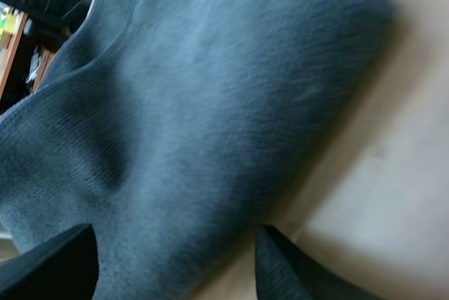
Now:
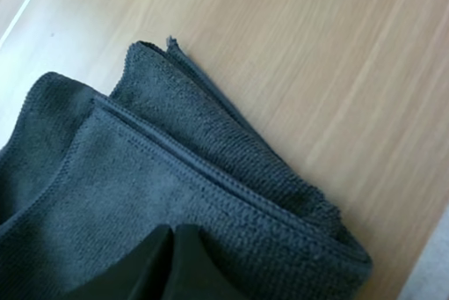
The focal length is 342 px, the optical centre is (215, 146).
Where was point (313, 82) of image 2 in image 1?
out of view
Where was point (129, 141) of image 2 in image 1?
moved
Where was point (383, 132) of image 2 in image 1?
out of view
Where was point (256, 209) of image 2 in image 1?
moved
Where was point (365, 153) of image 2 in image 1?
out of view
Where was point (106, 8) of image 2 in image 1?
out of view
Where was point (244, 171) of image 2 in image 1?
moved
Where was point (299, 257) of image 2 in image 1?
moved
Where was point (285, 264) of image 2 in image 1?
moved
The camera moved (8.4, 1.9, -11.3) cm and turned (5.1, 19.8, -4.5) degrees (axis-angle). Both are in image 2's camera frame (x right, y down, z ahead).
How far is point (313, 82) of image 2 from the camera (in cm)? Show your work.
Match in image 1: out of view, so can't triangulate
Estimated depth: about 15.8 cm
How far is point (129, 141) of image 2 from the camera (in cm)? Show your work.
Match in image 1: it moved, so can't triangulate
Estimated depth: about 16.8 cm
